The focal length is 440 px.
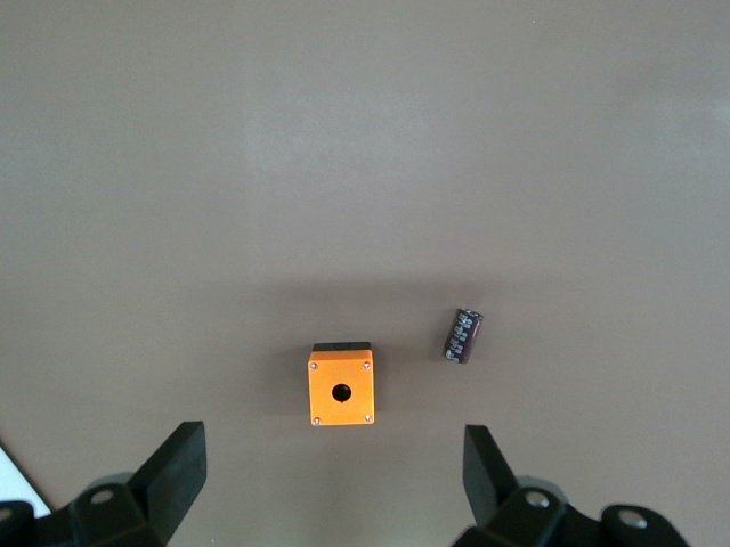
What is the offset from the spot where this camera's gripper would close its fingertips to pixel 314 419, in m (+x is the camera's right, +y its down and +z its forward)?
(-0.050, 0.104, 0.335)

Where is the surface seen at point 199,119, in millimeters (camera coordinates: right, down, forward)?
(-192, -177, 498)

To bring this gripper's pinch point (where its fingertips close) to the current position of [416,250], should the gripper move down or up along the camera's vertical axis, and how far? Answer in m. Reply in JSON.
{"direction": "up", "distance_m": 0.090}

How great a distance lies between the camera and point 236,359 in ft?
1.799

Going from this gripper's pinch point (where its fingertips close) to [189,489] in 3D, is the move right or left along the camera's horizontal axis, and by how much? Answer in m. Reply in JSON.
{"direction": "left", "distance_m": 0.044}

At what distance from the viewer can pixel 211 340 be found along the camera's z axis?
54.3cm

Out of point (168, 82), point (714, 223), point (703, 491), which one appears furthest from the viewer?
point (703, 491)

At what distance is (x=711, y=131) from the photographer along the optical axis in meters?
0.514

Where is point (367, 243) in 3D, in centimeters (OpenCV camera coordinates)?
(0.0, -3.8, 52.7)

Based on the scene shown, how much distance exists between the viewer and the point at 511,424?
22.55 inches

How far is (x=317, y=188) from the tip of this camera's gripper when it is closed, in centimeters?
38.9

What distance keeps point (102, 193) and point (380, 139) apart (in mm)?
329

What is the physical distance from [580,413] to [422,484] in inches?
8.95

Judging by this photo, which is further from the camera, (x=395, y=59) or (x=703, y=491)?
(x=703, y=491)

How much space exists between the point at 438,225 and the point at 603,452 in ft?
1.249

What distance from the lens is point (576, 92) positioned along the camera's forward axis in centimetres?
50.3

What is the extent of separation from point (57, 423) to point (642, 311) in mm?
755

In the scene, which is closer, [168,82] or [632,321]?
[168,82]

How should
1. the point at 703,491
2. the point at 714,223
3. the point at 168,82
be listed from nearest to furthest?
the point at 168,82 → the point at 714,223 → the point at 703,491

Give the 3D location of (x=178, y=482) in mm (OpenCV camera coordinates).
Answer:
(-55, 61, 128)

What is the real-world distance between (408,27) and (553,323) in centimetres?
38.9

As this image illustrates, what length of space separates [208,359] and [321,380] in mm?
157

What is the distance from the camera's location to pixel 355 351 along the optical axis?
0.518m

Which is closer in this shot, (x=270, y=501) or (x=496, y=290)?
(x=496, y=290)

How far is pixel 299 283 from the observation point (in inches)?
21.01

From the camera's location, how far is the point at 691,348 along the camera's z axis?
1.840ft

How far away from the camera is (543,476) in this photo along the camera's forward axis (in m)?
0.587
